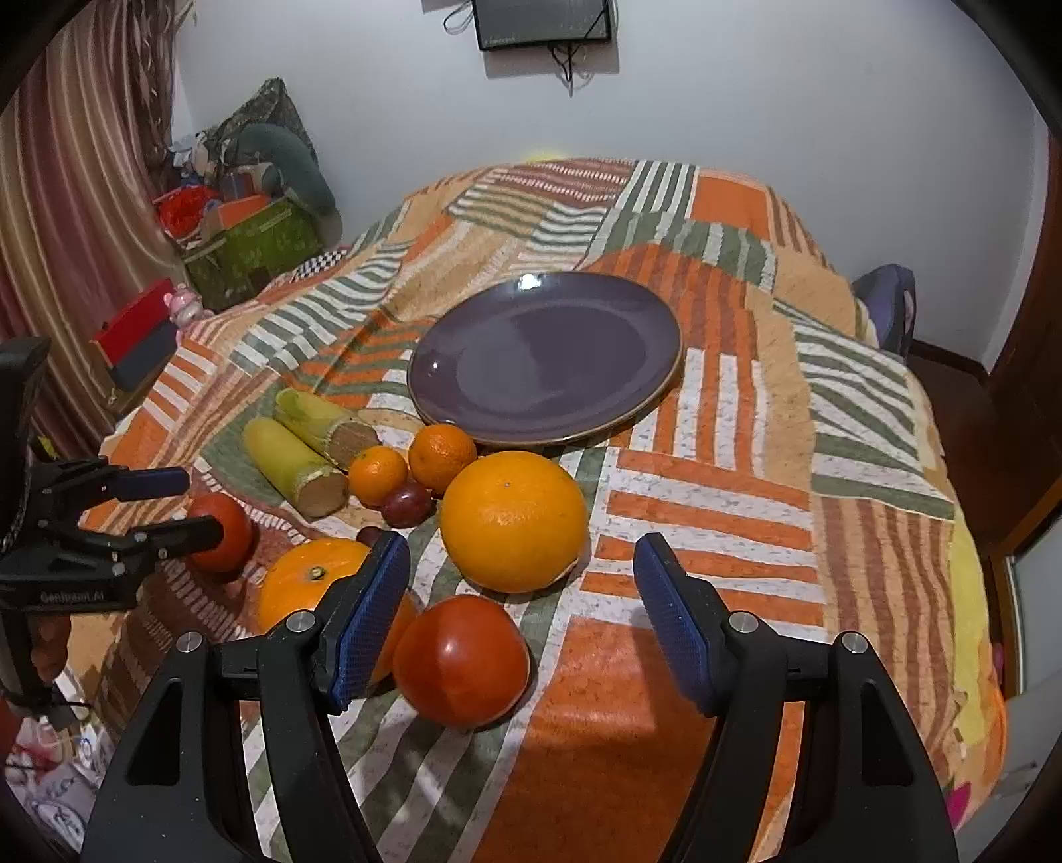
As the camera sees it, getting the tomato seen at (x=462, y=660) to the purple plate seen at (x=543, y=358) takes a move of 1.4 inches right, 5.0 inches up and 6.6 inches forward.
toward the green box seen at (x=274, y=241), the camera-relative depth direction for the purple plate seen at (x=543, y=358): farther
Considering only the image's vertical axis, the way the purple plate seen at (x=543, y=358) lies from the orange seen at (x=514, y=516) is up.
